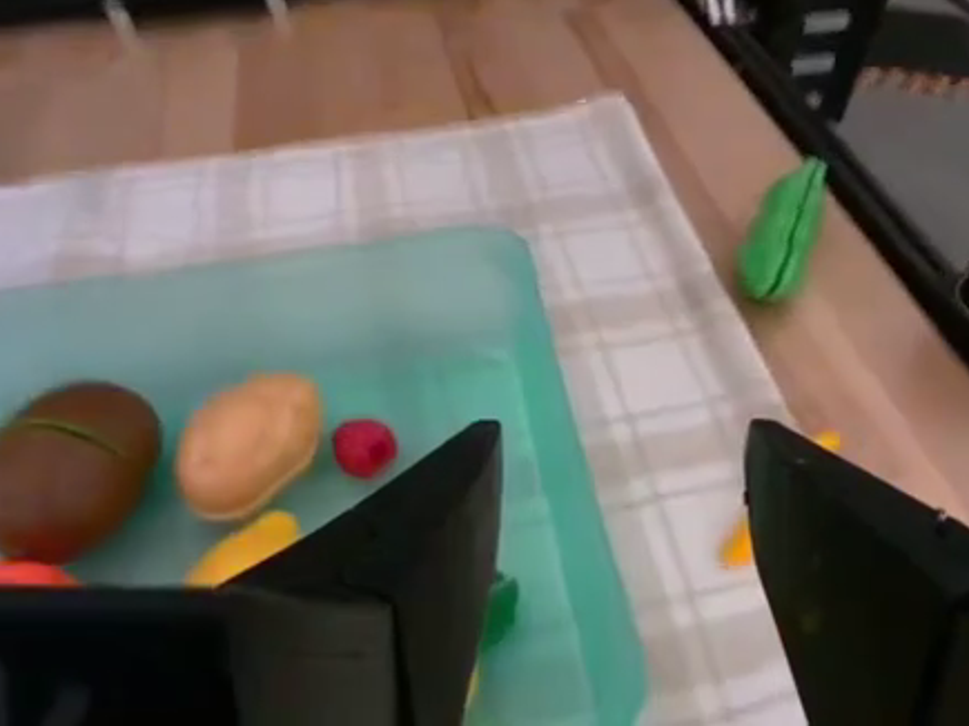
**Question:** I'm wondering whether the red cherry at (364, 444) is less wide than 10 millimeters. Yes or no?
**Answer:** No.

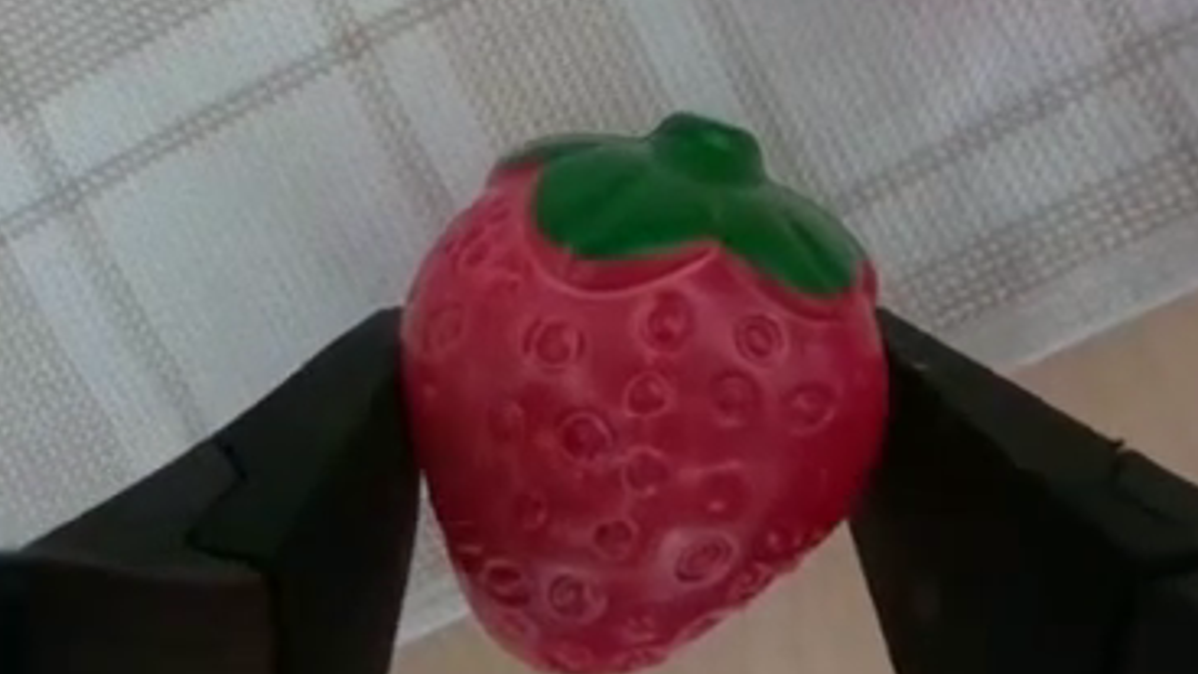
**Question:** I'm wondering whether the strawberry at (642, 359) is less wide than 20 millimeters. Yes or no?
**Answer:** No.

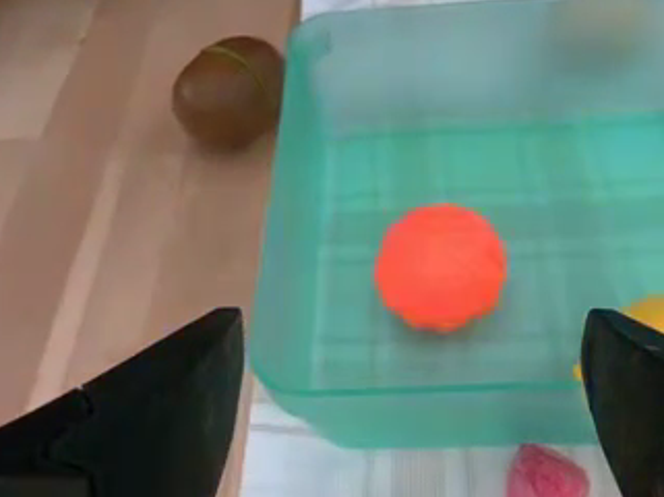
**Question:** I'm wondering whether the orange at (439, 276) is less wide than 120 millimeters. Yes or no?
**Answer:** Yes.

